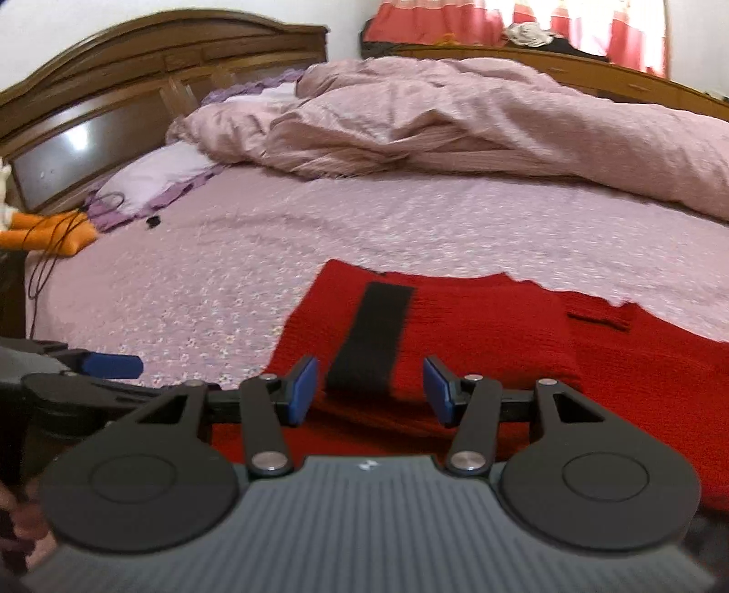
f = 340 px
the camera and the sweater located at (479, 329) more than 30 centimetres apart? No.
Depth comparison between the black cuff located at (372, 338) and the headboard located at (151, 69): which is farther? The headboard.
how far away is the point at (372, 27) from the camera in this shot About 198.2 centimetres.
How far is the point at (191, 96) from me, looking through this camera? About 107.5 centimetres.
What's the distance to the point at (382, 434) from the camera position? About 19.9 centimetres.
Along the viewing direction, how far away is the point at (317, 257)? About 40.3 centimetres.
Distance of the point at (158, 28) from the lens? About 87.4 centimetres.
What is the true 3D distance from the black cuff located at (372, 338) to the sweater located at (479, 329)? About 7.1 centimetres.
